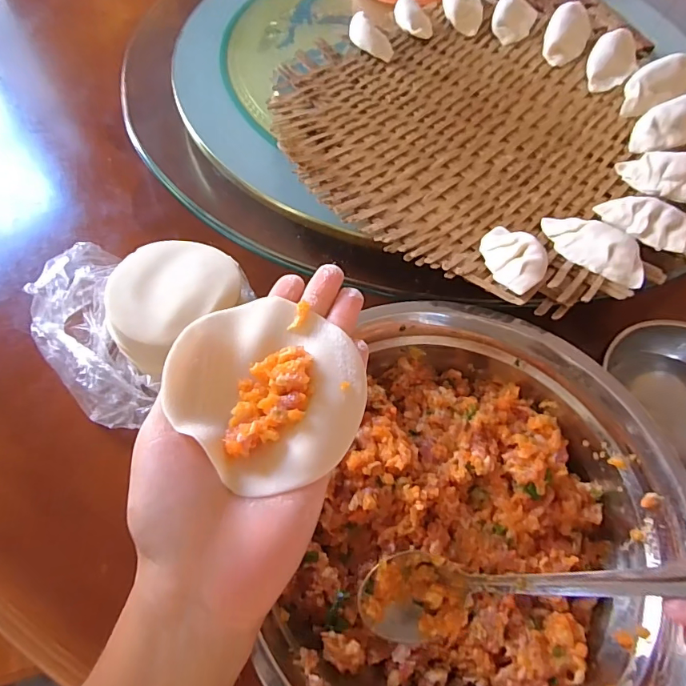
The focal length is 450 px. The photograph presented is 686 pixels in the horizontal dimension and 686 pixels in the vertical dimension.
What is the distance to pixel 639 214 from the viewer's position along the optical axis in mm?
360

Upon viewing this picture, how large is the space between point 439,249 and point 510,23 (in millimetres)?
331

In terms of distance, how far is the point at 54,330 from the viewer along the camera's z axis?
31.9 centimetres

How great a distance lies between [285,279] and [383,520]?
151 mm

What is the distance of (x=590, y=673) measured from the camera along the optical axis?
24.3cm

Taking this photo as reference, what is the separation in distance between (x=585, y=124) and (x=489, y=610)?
16.43 inches

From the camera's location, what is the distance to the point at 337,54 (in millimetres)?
469

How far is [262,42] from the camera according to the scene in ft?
1.639

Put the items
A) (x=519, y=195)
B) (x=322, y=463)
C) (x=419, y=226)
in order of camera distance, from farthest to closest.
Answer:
(x=519, y=195) > (x=419, y=226) > (x=322, y=463)

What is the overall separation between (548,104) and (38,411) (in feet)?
1.707

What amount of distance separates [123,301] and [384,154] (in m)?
0.242

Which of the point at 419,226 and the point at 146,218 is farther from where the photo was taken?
the point at 146,218

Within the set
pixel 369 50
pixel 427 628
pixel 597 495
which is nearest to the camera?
pixel 427 628

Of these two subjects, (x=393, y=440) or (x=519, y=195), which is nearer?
(x=393, y=440)

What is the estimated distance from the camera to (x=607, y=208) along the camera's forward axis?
36.9 centimetres

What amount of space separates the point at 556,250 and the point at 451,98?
0.677 feet

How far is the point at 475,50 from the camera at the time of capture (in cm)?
48.8

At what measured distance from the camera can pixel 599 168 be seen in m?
0.410

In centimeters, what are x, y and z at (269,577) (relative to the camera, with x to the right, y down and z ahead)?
(-2.7, 8.4, 16.0)

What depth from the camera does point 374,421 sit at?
282 mm

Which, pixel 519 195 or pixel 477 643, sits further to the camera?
pixel 519 195

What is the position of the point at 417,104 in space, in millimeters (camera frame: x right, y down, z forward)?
(68, -226, 440)

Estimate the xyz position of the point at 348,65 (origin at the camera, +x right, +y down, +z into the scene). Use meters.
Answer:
(0.003, -0.279, 0.459)
